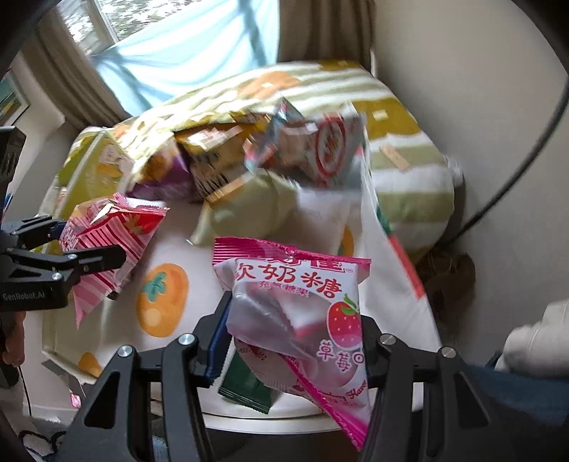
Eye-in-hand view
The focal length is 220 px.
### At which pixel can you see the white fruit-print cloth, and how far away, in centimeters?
(163, 302), 23.1 cm

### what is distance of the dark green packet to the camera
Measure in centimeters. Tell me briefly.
The z-distance from the camera to the dark green packet is 16.4 cm.

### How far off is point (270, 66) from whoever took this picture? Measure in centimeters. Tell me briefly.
From the lens, point (270, 66) is about 86.5 cm away.

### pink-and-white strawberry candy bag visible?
Yes

